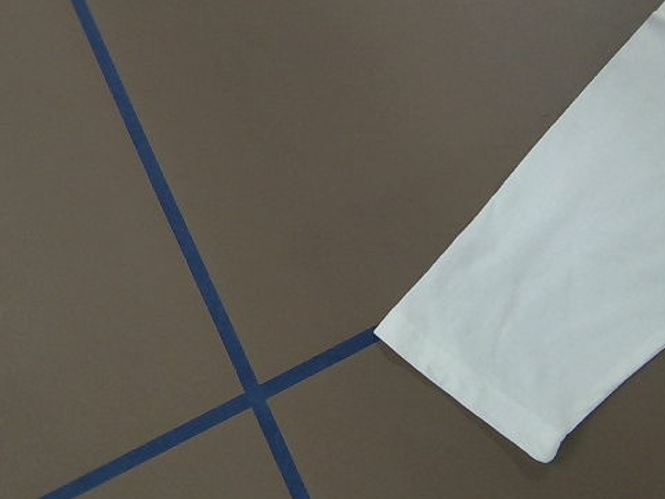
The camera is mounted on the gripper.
**Range to pixel [635, 185]?**
417mm.

**How much extra distance from the camera does pixel [420, 8] have compared with pixel [635, 354]?**
70mm.

**Checking: how far is pixel [438, 329] from my camera right now?**
407mm.

**What depth does the camera see pixel [137, 347] at?**
422mm.

